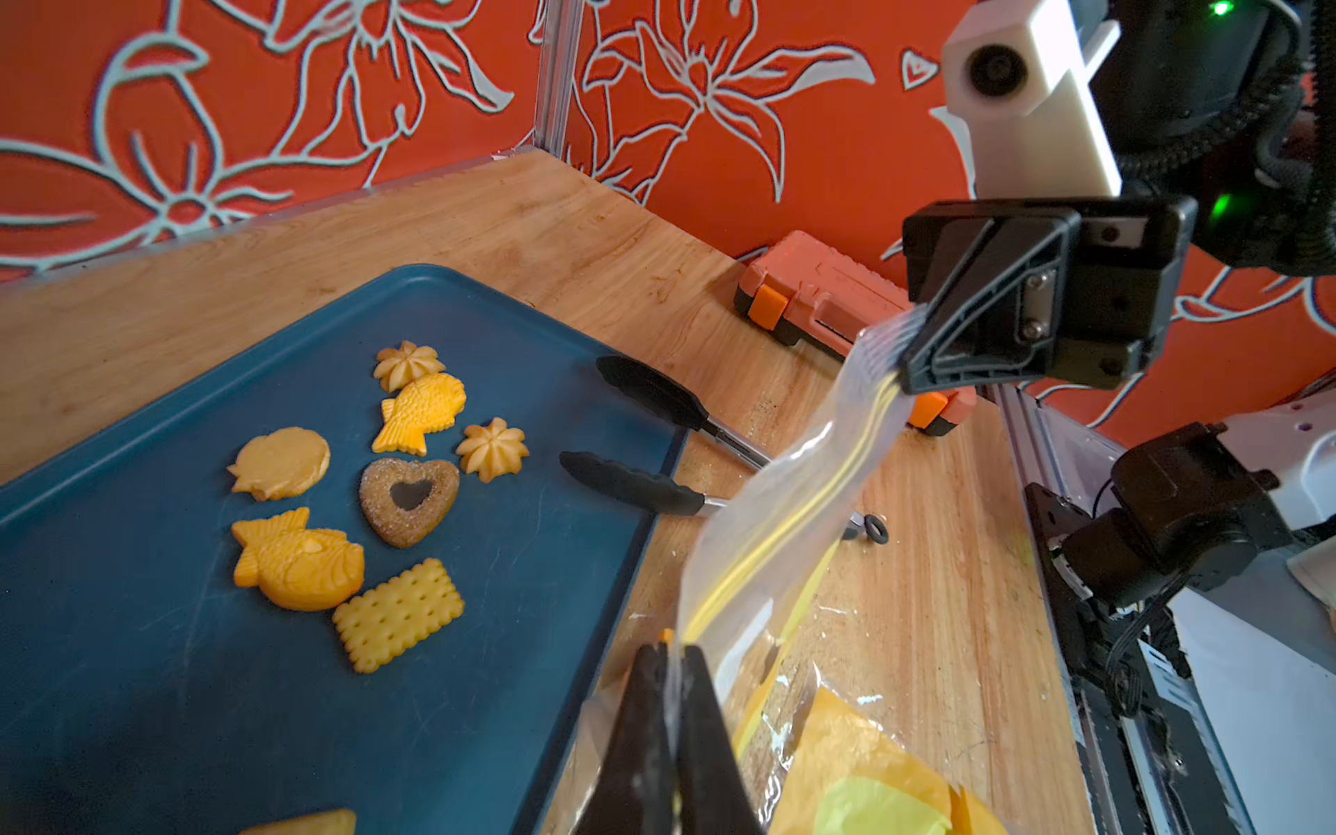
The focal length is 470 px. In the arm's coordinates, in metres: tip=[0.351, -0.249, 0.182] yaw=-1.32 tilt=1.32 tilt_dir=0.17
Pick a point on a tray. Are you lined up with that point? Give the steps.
Tray: pixel (143, 650)
Going straight down, the gripper lands at: (567, 818)
Offset right in the image ≈ -0.179 m
Offset up in the image ≈ 0.042 m
Image right, in the arm's axes = (cos(yaw), sin(yaw)) = (cos(-1.32), sin(-1.32)) = (0.248, -0.969)
Image up, in the arm's axes = (-sin(yaw), cos(yaw)) = (0.969, 0.248)
Move = offset right × image right + offset up × image up = -0.179 × (0.248, -0.969) + 0.042 × (0.969, 0.248) = (-0.004, 0.184) m
Target = tip + move = (0.351, -0.249) + (-0.004, 0.184) = (0.347, -0.065) m
Distance to move = √((-0.004)² + 0.184²) = 0.184 m
Lined up (within 0.02 m)? 0.184 ≥ 0.02, so no
